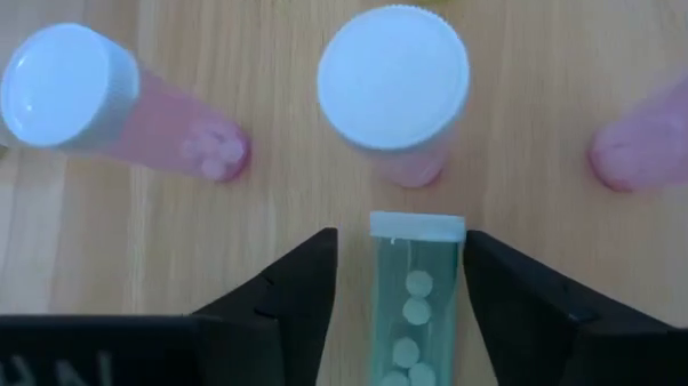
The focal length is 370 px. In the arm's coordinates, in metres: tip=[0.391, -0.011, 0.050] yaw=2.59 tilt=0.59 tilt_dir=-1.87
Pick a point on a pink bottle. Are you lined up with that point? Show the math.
Pink bottle: pixel (87, 105)
Going straight down, the gripper lands at: (403, 248)
Error right in the image: about -0.057 m
Error up in the image: about 0.026 m
Image right, in the arm's axes = (cos(yaw), sin(yaw)) = (cos(2.59), sin(2.59)) = (-0.852, 0.524)
Image up, in the arm's axes = (-sin(yaw), cos(yaw)) = (-0.524, -0.852)
Move = error right * image right + error up * image up = -0.057 * (-0.852, 0.524) + 0.026 * (-0.524, -0.852) = (0.035, -0.052) m
Target = tip + move = (0.391, -0.011) + (0.035, -0.052) = (0.426, -0.063) m
Length of the move = sqrt(0.035^2 + (-0.052)^2) = 0.063 m
Lined up (within 0.02 m)? 0.063 >= 0.02, so no
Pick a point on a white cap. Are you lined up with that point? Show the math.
White cap: pixel (394, 66)
Going straight down, the gripper lands at: (403, 248)
Error right in the image: about 0.004 m
Error up in the image: about 0.028 m
Image right, in the arm's axes = (cos(yaw), sin(yaw)) = (cos(2.59), sin(2.59)) = (-0.852, 0.524)
Image up, in the arm's axes = (-sin(yaw), cos(yaw)) = (-0.524, -0.852)
Move = error right * image right + error up * image up = 0.004 * (-0.852, 0.524) + 0.028 * (-0.524, -0.852) = (-0.018, -0.022) m
Target = tip + move = (0.391, -0.011) + (-0.018, -0.022) = (0.373, -0.033) m
Length of the move = sqrt((-0.018)^2 + (-0.022)^2) = 0.028 m
Lined up (within 0.02 m)? 0.028 >= 0.02, so no
